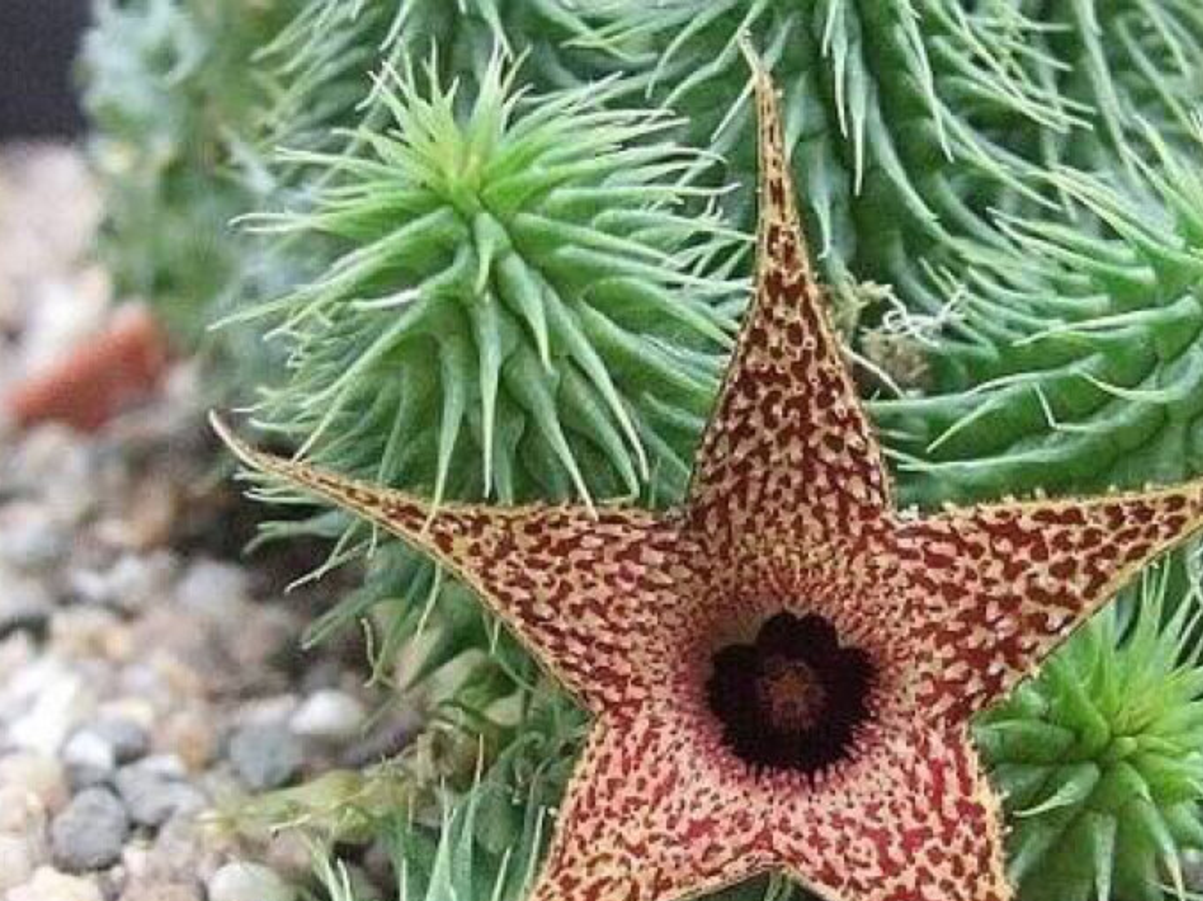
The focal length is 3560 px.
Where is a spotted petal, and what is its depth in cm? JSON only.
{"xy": [788, 404], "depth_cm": 13.8}
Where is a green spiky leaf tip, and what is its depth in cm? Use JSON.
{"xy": [493, 306], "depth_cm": 14.1}
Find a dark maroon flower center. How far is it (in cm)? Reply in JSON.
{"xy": [789, 693], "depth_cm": 14.5}
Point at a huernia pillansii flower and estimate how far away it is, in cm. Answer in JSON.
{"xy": [793, 661], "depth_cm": 14.6}
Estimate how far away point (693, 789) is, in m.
0.137
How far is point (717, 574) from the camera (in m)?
0.144
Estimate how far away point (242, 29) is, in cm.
18.4
